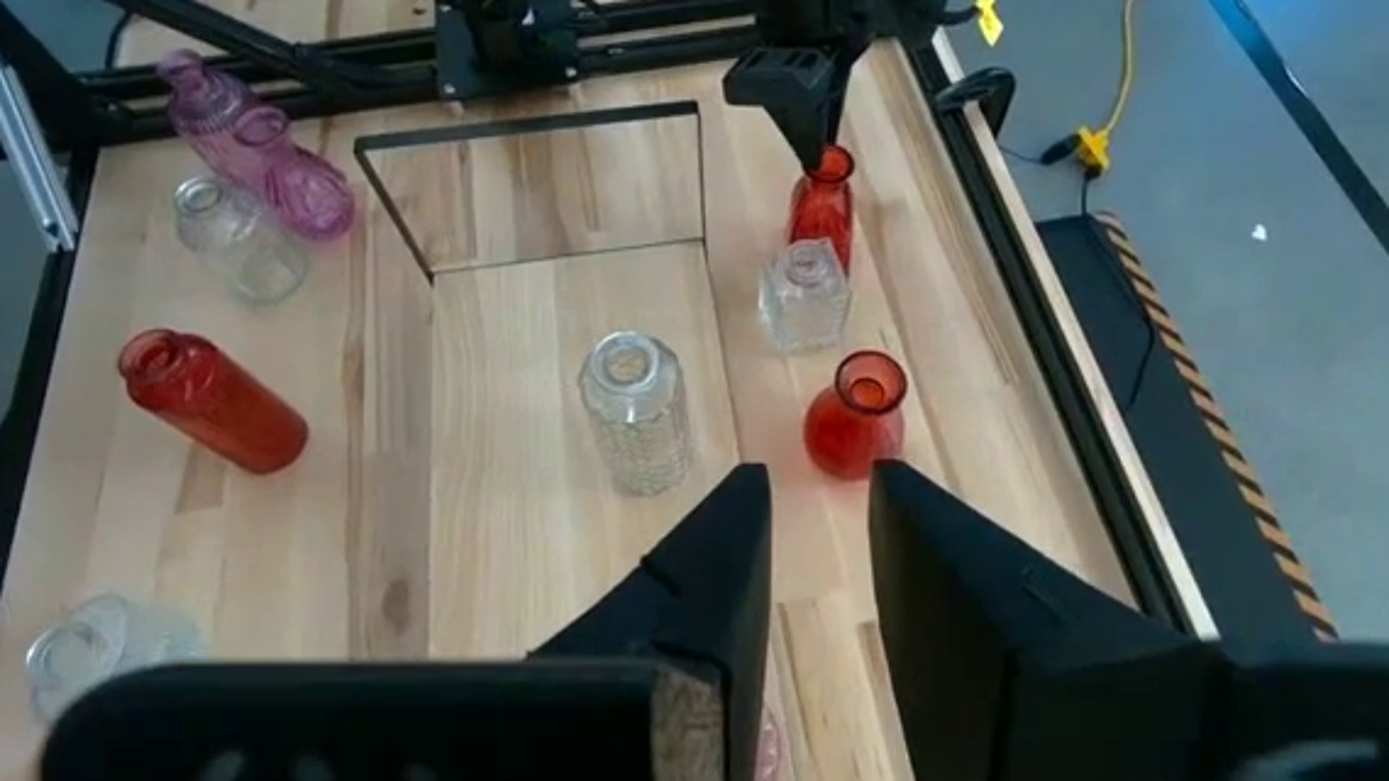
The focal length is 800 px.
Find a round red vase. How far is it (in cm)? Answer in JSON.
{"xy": [184, 379], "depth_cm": 45.4}
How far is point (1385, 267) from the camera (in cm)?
170.3
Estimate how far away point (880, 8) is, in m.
0.463
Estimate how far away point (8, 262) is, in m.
0.626
